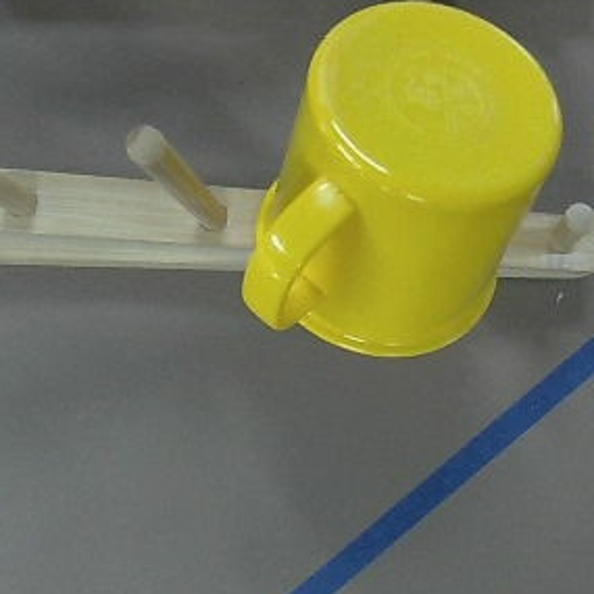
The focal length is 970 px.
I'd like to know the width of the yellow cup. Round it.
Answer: 0.06 m.
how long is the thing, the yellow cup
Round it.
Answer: 0.09 m.
